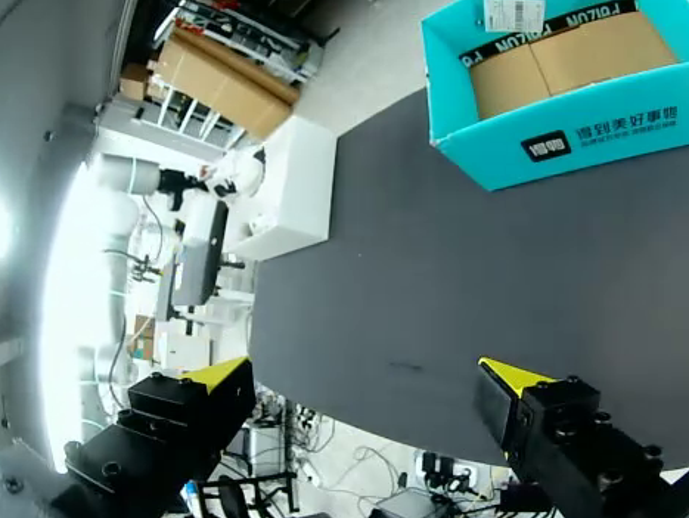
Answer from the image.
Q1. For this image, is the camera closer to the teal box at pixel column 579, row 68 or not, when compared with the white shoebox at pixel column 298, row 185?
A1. Yes

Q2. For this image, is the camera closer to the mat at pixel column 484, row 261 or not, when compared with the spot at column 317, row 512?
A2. Yes

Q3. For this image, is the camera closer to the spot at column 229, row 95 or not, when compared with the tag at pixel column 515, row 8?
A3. No

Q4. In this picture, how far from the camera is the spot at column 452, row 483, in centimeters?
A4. About 90.7 cm

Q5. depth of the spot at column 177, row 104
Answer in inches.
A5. About 161.9 in

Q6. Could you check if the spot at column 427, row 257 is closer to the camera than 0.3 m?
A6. No

